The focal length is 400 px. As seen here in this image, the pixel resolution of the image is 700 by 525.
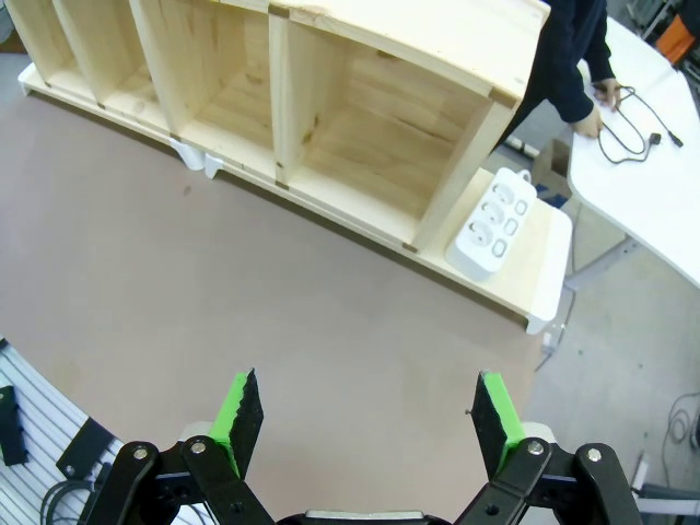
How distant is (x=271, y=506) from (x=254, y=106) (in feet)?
1.847

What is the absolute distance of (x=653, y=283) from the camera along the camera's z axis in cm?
173.7

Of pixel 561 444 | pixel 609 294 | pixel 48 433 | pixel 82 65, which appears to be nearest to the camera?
pixel 82 65

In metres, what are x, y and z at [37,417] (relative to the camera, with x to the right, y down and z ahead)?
(-0.573, 0.265, 0.523)

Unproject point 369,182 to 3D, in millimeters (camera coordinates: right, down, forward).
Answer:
(24, -123, 532)

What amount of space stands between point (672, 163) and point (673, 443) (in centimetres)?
154.1

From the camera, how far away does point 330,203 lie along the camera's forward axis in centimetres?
51.1

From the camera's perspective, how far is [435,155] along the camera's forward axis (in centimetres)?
56.2

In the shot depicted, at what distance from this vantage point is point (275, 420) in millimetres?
469

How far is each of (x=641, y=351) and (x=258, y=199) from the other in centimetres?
194.1

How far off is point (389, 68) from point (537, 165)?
1.568 metres

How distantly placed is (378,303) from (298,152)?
0.757 ft

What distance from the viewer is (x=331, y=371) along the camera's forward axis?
0.502 meters

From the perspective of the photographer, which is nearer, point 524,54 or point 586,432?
point 524,54

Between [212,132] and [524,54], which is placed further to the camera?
[212,132]

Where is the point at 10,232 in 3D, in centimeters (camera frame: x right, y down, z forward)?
(-58.9, -6.9, 49.7)

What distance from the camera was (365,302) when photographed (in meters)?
0.542

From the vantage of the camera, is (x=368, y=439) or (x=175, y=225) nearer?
(x=368, y=439)

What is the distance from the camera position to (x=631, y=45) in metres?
1.084

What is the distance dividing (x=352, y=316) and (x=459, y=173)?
25.5 centimetres

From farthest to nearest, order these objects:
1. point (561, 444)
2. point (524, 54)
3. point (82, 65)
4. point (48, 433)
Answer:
1. point (561, 444)
2. point (48, 433)
3. point (82, 65)
4. point (524, 54)

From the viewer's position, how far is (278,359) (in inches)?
19.61

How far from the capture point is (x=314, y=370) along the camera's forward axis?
1.639 feet
